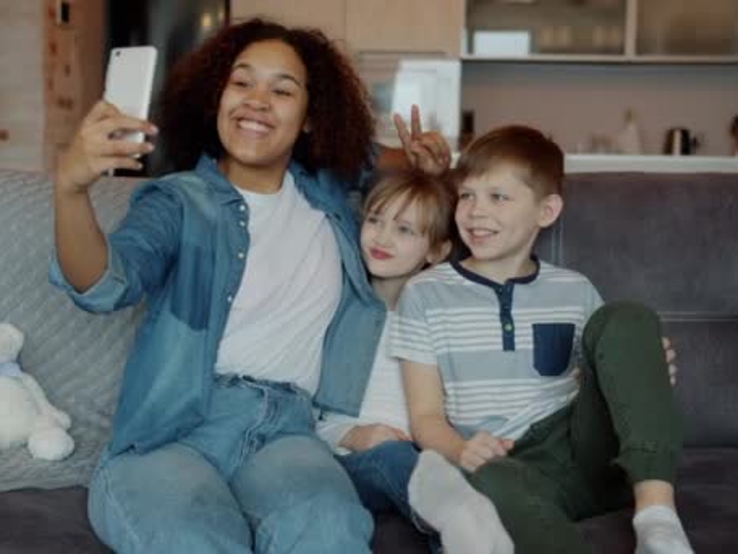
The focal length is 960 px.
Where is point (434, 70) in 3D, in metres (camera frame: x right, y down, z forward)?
(0.31, -0.97, 4.51)

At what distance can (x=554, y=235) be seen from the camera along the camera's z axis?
1.76m

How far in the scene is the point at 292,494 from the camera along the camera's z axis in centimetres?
128

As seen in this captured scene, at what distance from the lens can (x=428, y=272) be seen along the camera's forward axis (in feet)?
5.46

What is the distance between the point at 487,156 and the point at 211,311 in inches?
21.2

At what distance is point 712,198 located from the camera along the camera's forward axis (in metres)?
1.79

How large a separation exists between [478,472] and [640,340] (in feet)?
0.98

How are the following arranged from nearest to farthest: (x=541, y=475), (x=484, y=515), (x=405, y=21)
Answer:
(x=484, y=515)
(x=541, y=475)
(x=405, y=21)

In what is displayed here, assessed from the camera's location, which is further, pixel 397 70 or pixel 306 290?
pixel 397 70

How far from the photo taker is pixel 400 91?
14.8 ft

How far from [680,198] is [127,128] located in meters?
1.07

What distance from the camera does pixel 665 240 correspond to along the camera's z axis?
1762 millimetres

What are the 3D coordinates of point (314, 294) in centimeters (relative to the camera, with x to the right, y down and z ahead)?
(-9, 3, 161)

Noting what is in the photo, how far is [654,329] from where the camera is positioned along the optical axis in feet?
4.61

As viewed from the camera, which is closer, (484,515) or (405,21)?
(484,515)

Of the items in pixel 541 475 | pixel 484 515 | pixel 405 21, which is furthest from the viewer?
pixel 405 21

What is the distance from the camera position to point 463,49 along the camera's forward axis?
4496 mm

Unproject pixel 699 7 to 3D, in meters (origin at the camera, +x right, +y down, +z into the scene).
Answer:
(1.54, -1.25, 4.51)

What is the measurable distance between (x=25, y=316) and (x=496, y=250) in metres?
0.82

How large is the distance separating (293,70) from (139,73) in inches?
18.7

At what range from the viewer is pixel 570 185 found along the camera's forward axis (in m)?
1.80

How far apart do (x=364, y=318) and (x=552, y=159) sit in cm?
43

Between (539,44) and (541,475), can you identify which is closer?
(541,475)
